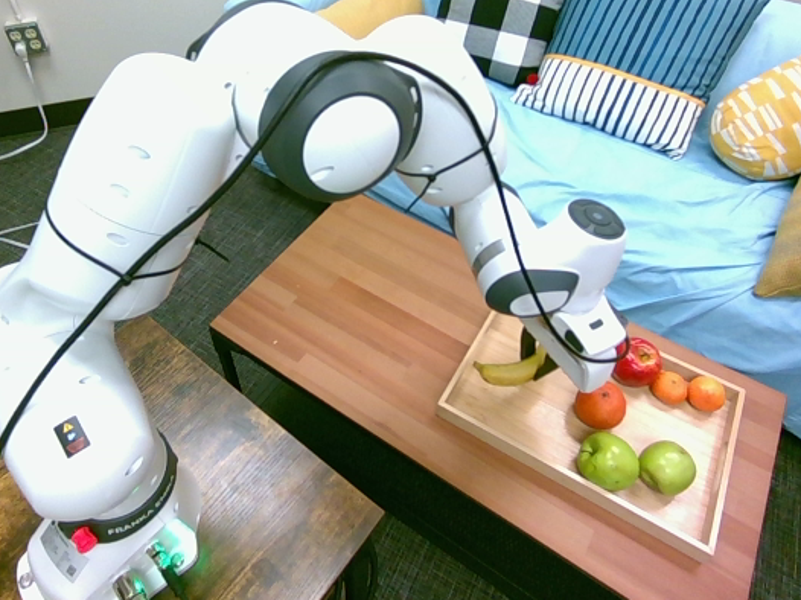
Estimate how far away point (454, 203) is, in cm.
57.6
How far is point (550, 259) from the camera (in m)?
0.712
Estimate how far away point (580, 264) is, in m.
0.719
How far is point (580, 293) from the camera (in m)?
0.761
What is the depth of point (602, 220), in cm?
71.2
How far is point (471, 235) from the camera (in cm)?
77.6
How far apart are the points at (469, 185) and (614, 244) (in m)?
0.260
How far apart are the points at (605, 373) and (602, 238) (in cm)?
21.8
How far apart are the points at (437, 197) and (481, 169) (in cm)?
4.9
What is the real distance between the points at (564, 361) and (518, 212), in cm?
23.7
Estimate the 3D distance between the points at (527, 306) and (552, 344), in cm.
17.6
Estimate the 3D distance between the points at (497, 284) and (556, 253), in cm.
7.6
